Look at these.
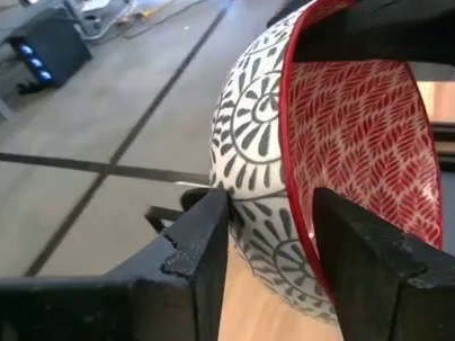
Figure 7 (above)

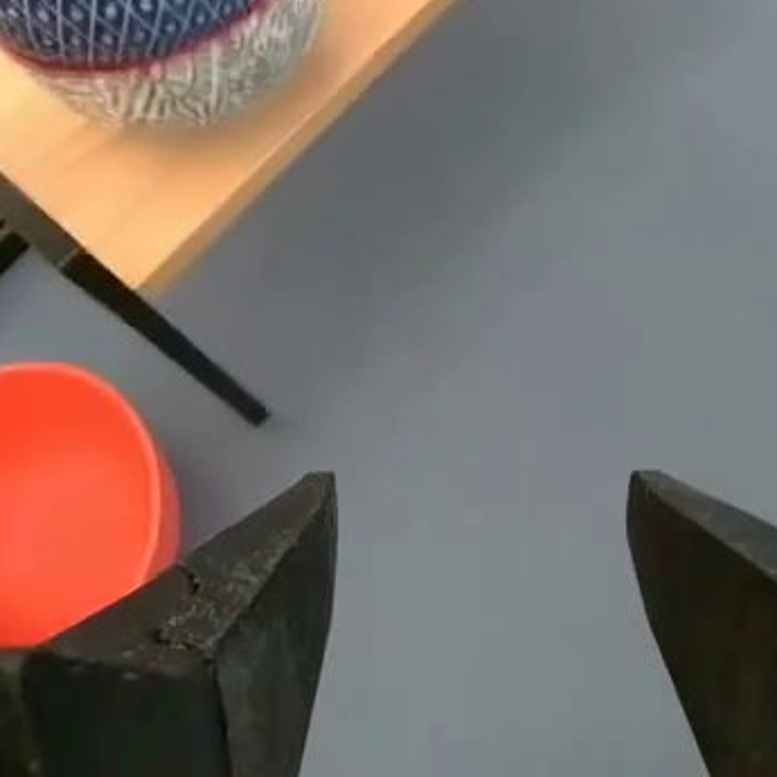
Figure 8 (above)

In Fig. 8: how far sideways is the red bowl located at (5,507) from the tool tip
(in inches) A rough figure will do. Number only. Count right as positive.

-9

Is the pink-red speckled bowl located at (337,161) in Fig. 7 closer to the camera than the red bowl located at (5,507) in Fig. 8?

Yes

